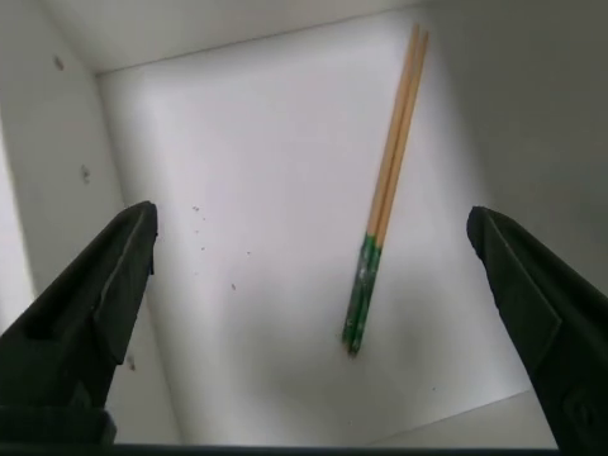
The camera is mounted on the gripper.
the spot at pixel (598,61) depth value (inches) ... 13
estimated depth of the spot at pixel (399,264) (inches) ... 11
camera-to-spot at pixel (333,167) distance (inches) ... 12
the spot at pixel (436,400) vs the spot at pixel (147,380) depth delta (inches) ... 2
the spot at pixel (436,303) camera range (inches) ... 11
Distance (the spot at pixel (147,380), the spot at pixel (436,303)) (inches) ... 8
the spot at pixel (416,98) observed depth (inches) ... 12
